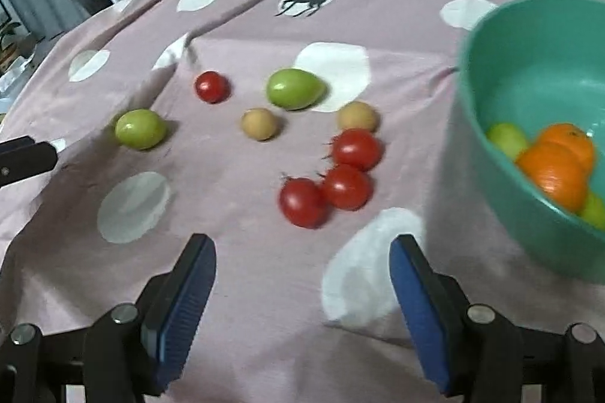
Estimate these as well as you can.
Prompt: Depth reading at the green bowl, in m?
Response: roughly 0.222 m

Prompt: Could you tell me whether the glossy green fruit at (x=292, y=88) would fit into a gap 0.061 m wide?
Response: yes

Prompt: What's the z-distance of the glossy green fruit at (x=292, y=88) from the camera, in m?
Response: roughly 0.287 m

